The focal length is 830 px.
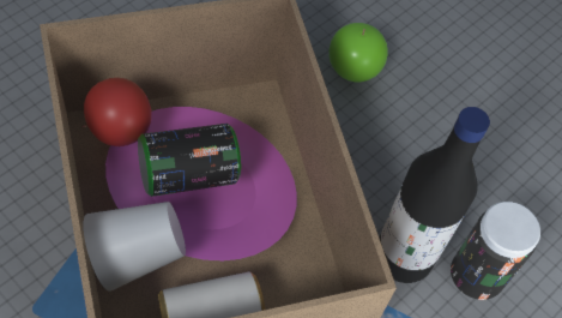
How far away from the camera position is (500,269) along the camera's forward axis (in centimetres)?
92.6

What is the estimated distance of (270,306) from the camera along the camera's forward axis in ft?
3.203

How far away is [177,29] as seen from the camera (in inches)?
39.86

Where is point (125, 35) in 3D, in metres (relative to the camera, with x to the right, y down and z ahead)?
(-0.186, -0.147, 0.997)

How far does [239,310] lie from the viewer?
2.940ft

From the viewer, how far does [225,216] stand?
100.6 cm

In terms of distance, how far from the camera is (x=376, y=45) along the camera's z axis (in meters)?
1.116

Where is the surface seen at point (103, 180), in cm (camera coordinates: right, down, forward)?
(-22.4, 2.7, 104.6)

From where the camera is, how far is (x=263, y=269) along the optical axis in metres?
1.001

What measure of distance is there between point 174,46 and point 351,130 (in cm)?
26.5

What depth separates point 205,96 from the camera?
112.8cm

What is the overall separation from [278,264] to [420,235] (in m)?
0.191

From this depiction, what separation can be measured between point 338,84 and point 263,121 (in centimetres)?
12.8

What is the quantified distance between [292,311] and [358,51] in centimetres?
43.5

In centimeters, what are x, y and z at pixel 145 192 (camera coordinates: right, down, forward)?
(-16.2, 4.0, 98.9)

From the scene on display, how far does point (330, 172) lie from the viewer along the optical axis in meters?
0.965
